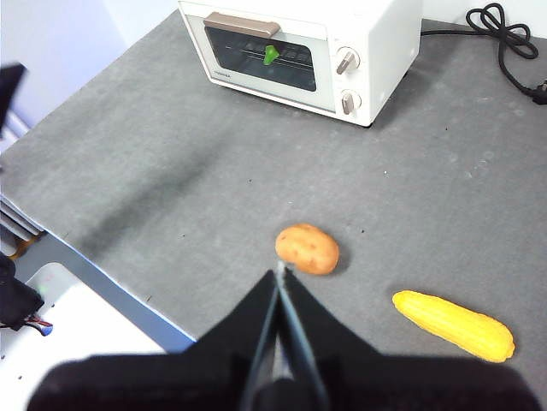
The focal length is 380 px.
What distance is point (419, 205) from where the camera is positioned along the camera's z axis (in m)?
0.57

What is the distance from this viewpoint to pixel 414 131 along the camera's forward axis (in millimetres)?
651

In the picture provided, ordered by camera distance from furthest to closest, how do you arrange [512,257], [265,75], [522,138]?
[265,75] → [522,138] → [512,257]

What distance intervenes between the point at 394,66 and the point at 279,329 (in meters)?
0.60

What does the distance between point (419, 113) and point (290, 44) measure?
0.26 metres

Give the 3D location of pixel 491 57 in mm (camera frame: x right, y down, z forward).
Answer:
(388, -269, 714)

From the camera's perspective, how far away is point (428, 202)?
570mm

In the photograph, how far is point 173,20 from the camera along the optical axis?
1.01 metres

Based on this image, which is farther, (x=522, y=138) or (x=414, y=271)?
(x=522, y=138)

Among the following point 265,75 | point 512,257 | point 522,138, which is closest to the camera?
point 512,257

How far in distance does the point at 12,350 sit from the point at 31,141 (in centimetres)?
47.1

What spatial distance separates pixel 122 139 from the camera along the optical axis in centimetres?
78.3

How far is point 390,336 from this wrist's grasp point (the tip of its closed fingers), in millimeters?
393

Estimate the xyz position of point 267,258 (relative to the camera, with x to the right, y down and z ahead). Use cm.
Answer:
(-2.0, 8.0, 56.9)

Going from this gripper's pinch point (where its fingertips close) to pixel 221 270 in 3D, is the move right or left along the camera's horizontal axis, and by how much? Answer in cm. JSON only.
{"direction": "left", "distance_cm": 8.7}

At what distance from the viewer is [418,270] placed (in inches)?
20.31

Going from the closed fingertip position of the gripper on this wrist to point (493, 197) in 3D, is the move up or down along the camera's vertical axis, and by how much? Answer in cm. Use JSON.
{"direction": "up", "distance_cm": 3.5}

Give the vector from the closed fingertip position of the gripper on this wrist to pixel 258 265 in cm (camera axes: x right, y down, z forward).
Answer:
(-3.2, 6.4, 43.1)

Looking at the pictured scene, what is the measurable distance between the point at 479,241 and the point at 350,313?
0.20m

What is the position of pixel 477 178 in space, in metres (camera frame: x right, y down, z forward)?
(0.293, -0.038, 0.577)

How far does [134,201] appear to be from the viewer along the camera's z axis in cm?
68.2

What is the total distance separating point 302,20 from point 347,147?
0.21 metres

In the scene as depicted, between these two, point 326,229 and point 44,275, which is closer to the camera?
point 326,229

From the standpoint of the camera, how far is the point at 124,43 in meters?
1.59

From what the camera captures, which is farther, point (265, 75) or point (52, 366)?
point (265, 75)

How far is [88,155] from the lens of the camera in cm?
77.4

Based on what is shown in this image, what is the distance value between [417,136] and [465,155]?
81mm
